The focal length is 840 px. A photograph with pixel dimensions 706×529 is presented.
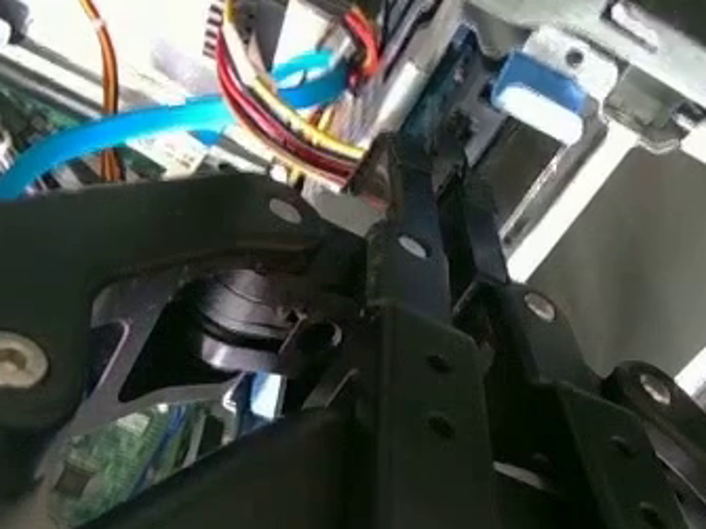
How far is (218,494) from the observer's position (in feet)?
0.236

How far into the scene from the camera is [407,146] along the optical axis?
0.485 ft

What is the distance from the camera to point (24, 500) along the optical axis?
0.070 meters

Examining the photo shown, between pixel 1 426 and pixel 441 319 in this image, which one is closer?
pixel 1 426

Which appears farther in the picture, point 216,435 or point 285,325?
point 216,435

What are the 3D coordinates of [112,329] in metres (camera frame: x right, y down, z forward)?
(-0.027, 0.007, 0.094)

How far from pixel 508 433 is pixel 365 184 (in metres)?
0.051

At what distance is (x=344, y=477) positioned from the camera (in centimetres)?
8.0

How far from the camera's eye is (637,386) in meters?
0.116

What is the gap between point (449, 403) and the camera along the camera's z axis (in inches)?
3.37

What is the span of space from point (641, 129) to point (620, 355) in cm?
9.9

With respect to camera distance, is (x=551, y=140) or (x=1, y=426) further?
(x=551, y=140)

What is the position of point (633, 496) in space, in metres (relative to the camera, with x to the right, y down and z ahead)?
(0.029, 0.024, 0.085)

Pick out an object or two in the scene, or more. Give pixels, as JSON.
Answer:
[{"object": "coloured wires", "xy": [256, 112]}]

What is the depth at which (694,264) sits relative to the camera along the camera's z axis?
8.56 inches

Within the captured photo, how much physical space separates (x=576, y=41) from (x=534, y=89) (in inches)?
0.42

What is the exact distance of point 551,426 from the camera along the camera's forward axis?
0.323 ft

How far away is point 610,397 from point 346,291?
39 mm
